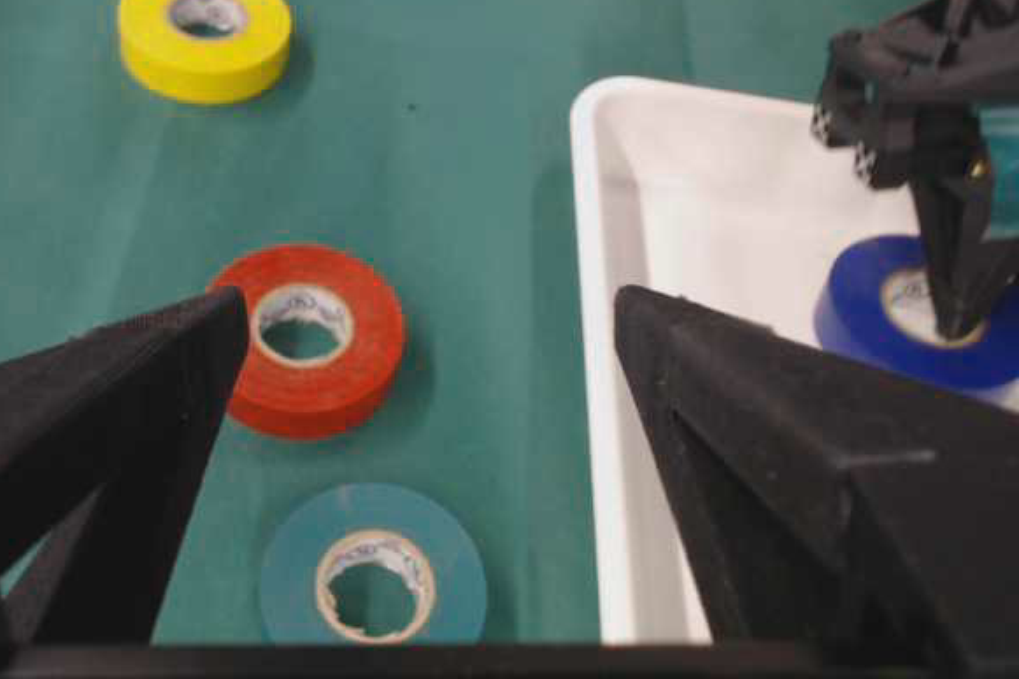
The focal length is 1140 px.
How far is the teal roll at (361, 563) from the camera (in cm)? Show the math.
Actual span: about 6.8 cm
Endpoints: (262, 563), (483, 563)
Apparent span = 483 - 262 = 221 px
Distance from the camera = focal length * actual span / apparent span = 1140 * 6.8 / 221 = 35.1 cm
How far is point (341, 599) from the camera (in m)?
0.35
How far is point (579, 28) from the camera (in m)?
0.54
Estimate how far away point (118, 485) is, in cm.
12.7
